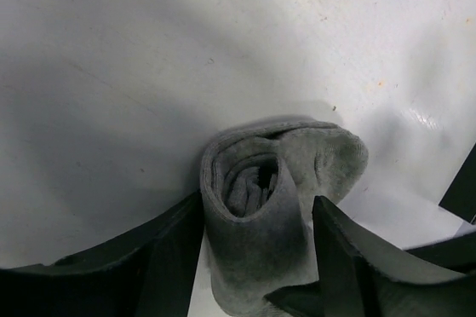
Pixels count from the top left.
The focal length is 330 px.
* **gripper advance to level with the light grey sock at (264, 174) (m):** 0.011
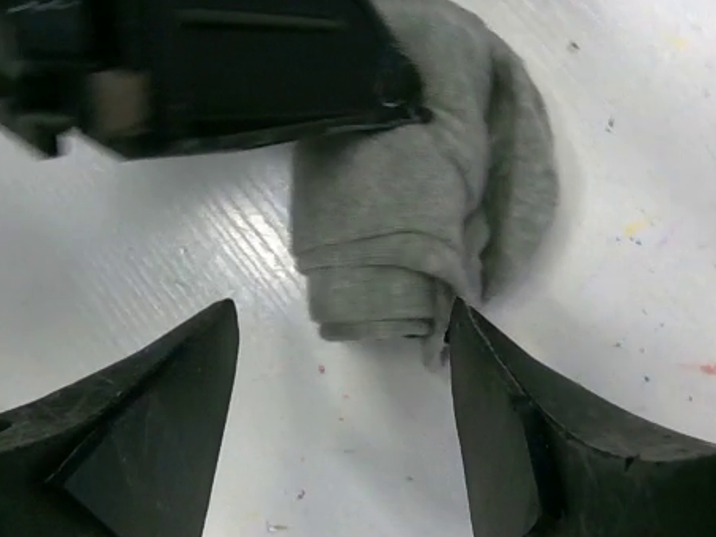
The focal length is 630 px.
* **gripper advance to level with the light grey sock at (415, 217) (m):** 0.021
